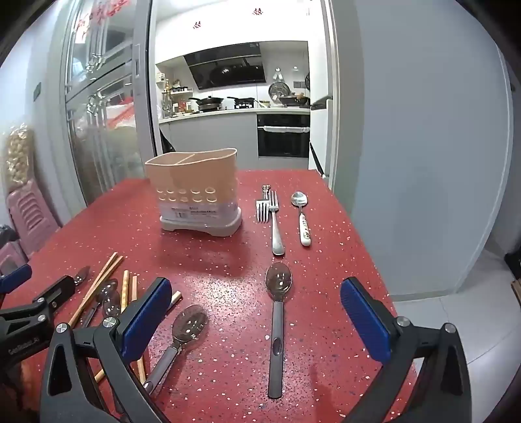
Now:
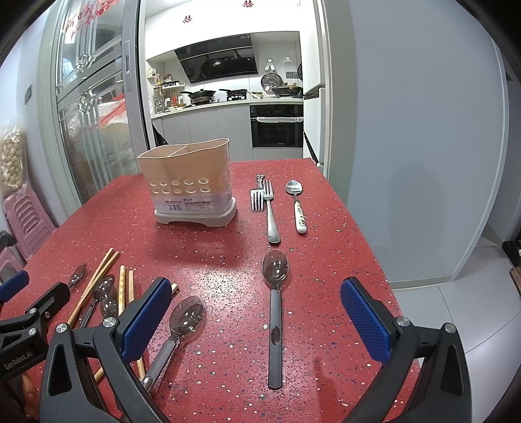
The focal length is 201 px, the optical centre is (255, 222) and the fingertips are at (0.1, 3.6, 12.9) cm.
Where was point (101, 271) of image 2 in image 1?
[104, 274]
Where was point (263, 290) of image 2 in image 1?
[266, 301]
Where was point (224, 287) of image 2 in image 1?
[227, 297]
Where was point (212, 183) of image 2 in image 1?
[219, 192]
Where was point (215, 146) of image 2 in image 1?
[223, 156]
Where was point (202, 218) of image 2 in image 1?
[207, 227]
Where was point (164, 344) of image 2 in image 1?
[166, 350]
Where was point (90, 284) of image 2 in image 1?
[92, 287]
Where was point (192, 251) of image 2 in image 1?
[197, 259]
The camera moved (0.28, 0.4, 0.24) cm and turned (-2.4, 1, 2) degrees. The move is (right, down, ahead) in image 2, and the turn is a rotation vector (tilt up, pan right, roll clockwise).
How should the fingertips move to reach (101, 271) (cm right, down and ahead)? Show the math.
Same point in image 1: (104, 274)
Lens distortion: too large to triangulate
Depth by eye ≈ 23.7 cm
Right of the camera ≈ -23.9 cm
Down from the camera ≈ 7.7 cm
Offset = (right, down, depth) - fingertips = (-23.9, 7.7, 23.7) - (0.1, 3.6, 12.9) = (-24.0, 4.1, 10.8) cm
Between the fingers? no
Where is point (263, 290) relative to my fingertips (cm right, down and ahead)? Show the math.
Same point in image 1: (266, 301)
Lens distortion: small
With the camera's turn undone = (266, 301) rotated by (2.4, -1, -2) degrees = (265, 291)
Parallax in x = 265 - 263 = 2 px, too small to triangulate
Depth by eye ≈ 21.9 cm
Right of the camera ≈ 0.9 cm
Down from the camera ≈ 7.7 cm
Offset = (right, down, depth) - fingertips = (0.9, 7.7, 21.9) - (0.1, 3.6, 12.9) = (0.8, 4.1, 9.0) cm
Between the fingers? no
